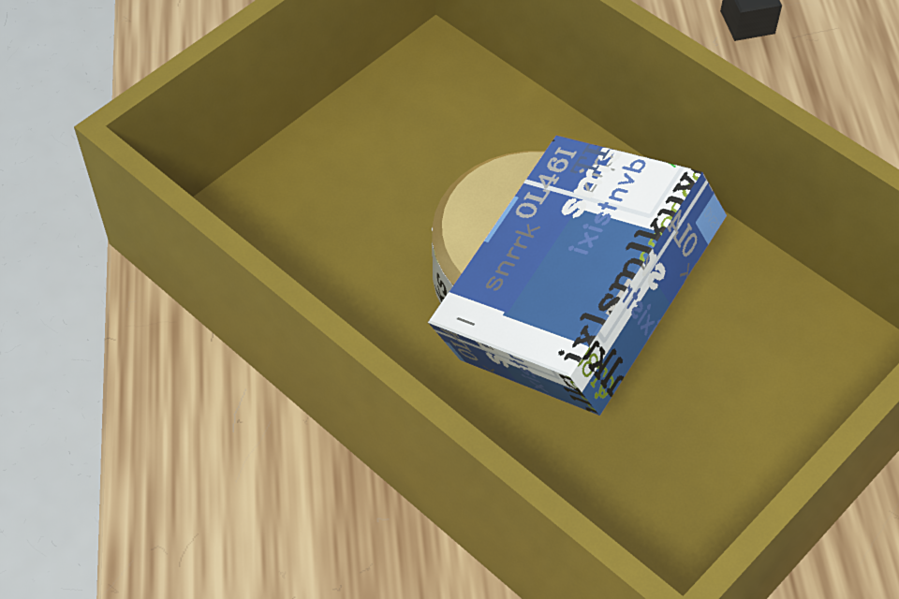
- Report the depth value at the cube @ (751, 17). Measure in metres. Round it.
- 0.71m, roughly.
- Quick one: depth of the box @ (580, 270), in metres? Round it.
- Roughly 0.54m.
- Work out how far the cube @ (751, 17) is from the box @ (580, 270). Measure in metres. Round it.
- Straight line: 0.22m.
